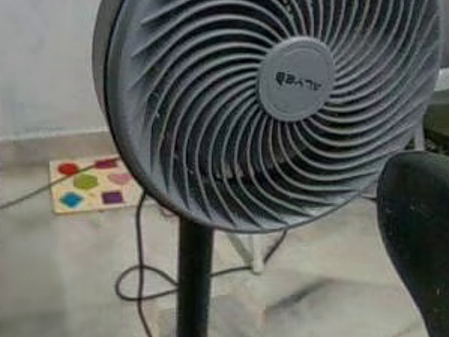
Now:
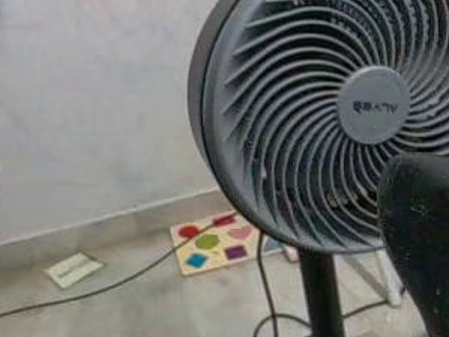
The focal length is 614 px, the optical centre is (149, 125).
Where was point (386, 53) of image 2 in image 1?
[320, 24]
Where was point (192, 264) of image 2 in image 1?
[67, 202]
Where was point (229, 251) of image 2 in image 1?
[105, 196]
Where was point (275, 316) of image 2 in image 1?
[141, 267]
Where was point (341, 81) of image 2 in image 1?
[267, 46]
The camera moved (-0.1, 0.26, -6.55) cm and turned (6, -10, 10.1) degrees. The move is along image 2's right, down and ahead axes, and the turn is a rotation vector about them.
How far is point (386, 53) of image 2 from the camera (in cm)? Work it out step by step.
Same point in image 1: (320, 24)
Lens distortion: small
Without the rotation = (320, 24) rotated by (-6, 10, -10.1) degrees = (422, 45)
Shift in x = 422 - 386 = 36 px
Pixels from centre = 422 - 149 = 273 px
Depth = (focal length · move right - pixels from centre · move ahead) / shift = (614 · (-0.1) - 273 · (-6.55)) / 36 = (-61.4 - (-1788.15)) / 36 = 1726.75 / 36 = 48.0 cm
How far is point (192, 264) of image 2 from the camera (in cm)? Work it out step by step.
Same point in image 1: (67, 202)
Lens distortion: small
Without the rotation = (67, 202) rotated by (-6, 10, -10.1) degrees = (194, 272)
Shift in y = 272 - 264 = 8 px, too small to triangulate
Depth ≈ 135.5 cm
